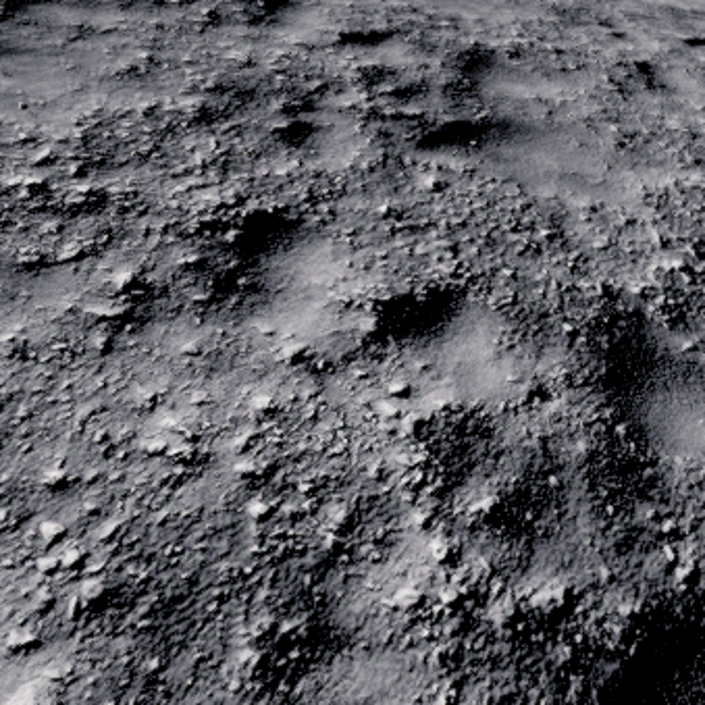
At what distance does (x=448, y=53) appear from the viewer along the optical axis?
6.67m

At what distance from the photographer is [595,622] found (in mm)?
2530

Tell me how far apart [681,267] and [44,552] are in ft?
13.6

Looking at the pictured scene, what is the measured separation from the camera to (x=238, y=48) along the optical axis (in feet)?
18.9

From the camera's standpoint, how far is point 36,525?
2.33 metres

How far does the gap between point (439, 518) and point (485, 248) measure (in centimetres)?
205

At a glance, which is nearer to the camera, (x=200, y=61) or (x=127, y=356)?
(x=127, y=356)

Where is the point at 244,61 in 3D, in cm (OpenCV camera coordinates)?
(-94, -250, 559)

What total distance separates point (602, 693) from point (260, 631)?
118 cm

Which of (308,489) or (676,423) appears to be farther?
(676,423)

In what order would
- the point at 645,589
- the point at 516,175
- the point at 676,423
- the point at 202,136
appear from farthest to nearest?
the point at 516,175, the point at 202,136, the point at 676,423, the point at 645,589

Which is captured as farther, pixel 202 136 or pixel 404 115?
pixel 404 115

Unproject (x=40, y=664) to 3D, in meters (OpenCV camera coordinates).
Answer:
(-0.97, 0.96, 2.02)

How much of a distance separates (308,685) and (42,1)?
6091 mm

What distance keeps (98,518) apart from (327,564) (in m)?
0.86

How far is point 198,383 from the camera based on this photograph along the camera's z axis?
2951 mm

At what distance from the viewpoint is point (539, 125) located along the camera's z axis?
228 inches

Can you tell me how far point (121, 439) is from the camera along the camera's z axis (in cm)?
266

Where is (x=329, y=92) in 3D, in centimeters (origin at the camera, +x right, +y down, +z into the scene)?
(-21, -216, 546)

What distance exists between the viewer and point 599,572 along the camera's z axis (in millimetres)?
2686

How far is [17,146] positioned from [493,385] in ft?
10.5

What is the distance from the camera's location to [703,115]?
6.75 m

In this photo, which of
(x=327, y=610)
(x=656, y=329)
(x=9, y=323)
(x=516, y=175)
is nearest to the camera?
(x=327, y=610)
